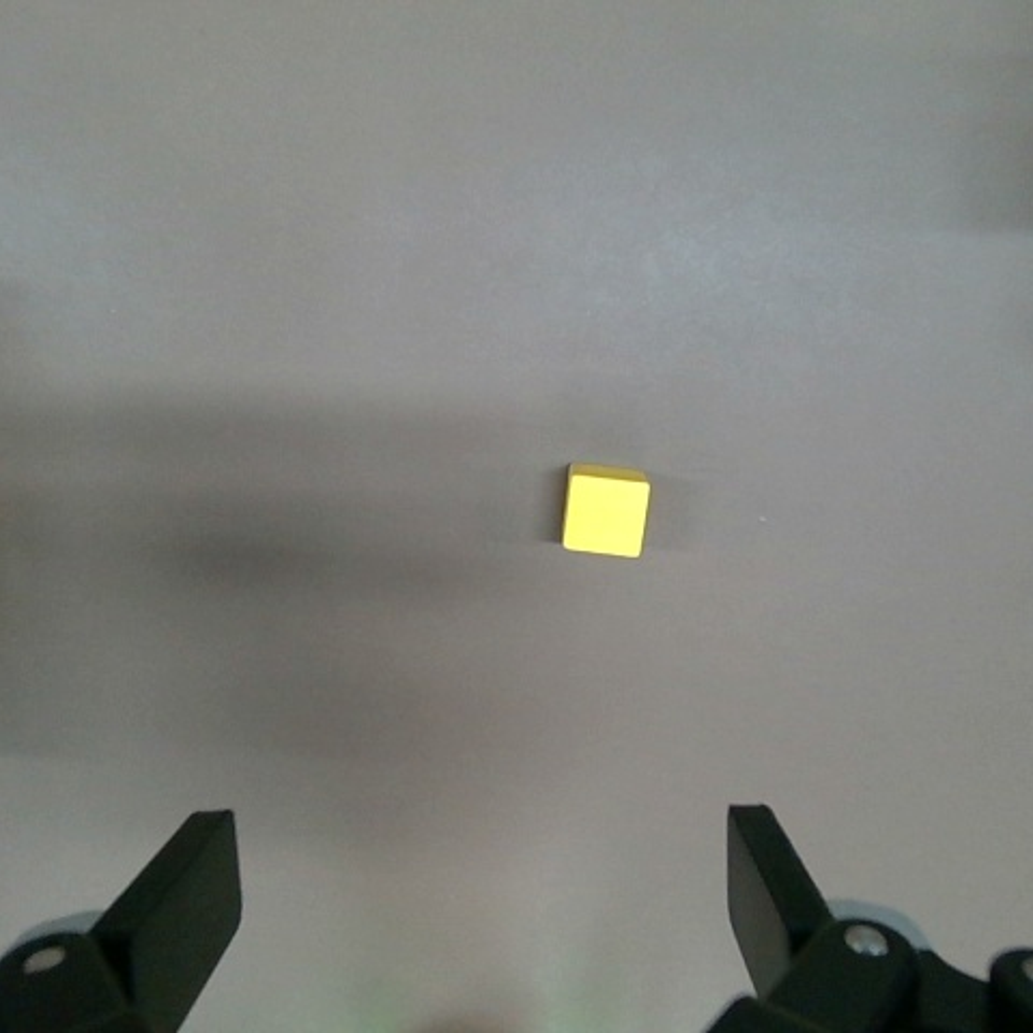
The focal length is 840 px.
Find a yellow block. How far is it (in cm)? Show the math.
Position in the image: (607, 496)
Endpoints: (600, 551), (610, 468)
Span in the image = sqrt((610 - 600)**2 + (551 - 468)**2) = 84 px
Real span ~ 5.3 cm
Depth = focal length * real span / span in the image = 840 * 5.3 / 84 = 53.0 cm
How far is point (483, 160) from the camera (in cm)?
52.1
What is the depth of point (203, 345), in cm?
55.1
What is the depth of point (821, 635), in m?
0.587
